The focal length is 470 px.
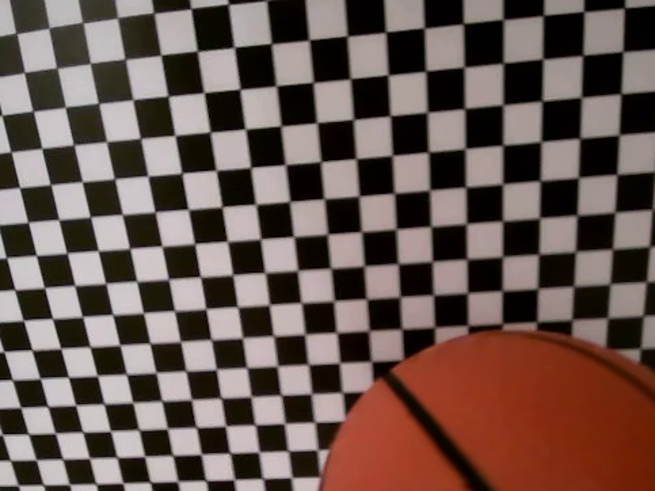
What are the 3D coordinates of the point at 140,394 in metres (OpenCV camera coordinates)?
(-0.038, 0.030, 0.096)

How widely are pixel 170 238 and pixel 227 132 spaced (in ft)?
0.072

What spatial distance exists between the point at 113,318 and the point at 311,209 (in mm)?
44

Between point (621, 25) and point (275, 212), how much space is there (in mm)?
64

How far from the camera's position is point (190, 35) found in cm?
8.1

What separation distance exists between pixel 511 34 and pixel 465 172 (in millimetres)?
22

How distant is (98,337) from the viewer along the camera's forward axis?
9.3 centimetres

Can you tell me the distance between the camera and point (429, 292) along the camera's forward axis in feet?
0.285

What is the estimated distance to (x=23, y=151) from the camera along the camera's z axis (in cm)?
8.6

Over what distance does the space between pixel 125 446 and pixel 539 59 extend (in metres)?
0.108

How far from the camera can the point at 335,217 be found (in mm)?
85

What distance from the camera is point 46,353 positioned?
0.311 ft

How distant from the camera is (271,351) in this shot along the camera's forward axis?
92 millimetres

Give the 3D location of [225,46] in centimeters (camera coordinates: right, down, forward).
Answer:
(-1.6, -3.2, 8.1)

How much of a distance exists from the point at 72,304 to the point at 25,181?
0.077 ft

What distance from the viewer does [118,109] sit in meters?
0.084

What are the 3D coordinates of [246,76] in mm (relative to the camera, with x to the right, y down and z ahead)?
(-13, -28, 81)

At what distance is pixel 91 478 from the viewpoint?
101 mm
